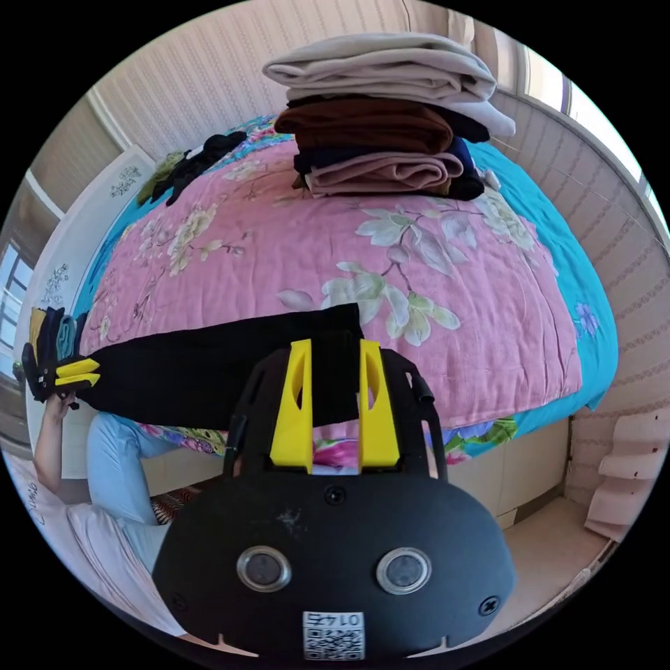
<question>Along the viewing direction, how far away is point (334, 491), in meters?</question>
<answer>Approx. 0.047 meters</answer>
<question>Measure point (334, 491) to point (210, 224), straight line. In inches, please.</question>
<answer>Approx. 22.6 inches</answer>
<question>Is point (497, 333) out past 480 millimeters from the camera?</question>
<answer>Nope</answer>
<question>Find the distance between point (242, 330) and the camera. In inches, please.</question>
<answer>Approx. 10.6 inches</answer>
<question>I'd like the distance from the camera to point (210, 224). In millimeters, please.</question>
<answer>Approx. 381 millimeters</answer>
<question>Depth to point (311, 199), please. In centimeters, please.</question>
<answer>Approx. 34.0 centimeters</answer>
